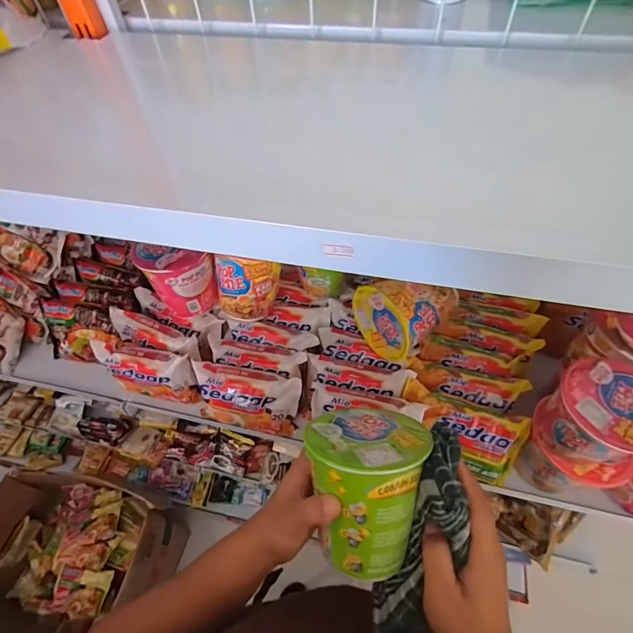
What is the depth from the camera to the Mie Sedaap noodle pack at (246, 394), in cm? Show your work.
Edges: (194, 372), (302, 391)
Physical size parallel to the image plane ≈ 15.1 cm
Size in pixels = √((302 - 194)² + (391 - 372)²) = 110 px
Focal length ≈ 380 px
Distance from the camera = focal length × physical size / size in pixels = 380 × 15.1 / 110 = 52.2 cm
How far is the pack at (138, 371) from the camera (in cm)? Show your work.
Edges: (95, 356), (196, 377)
Physical size parallel to the image plane ≈ 15.1 cm
Size in pixels = √((196 - 95)² + (377 - 356)²) = 103 px
Distance from the camera = focal length × physical size / size in pixels = 380 × 15.1 / 103 = 55.7 cm
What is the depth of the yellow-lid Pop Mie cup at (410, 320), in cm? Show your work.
Edges: (351, 303), (458, 303)
Physical size parallel to the image plane ≈ 14.4 cm
Size in pixels = 458 - 351 = 107 px
Distance from the camera = focal length × physical size / size in pixels = 380 × 14.4 / 107 = 51.1 cm
